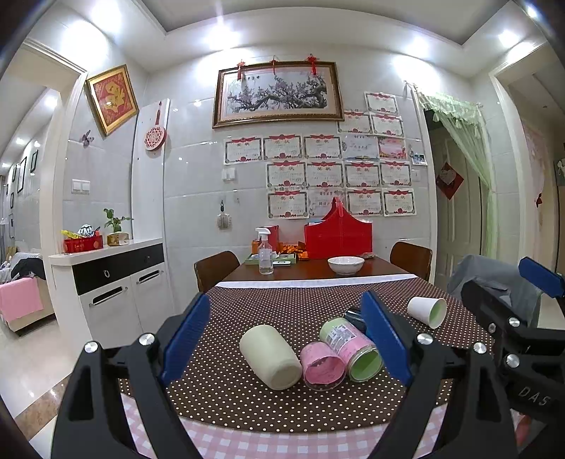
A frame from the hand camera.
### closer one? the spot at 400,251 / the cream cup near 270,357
the cream cup near 270,357

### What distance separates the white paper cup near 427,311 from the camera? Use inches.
15.5 in

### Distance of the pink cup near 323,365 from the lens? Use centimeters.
27.9 cm

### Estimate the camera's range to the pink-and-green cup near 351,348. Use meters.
0.299 m

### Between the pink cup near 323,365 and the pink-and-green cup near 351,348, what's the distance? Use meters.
0.054 m

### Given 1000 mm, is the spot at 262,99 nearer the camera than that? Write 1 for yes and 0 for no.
0

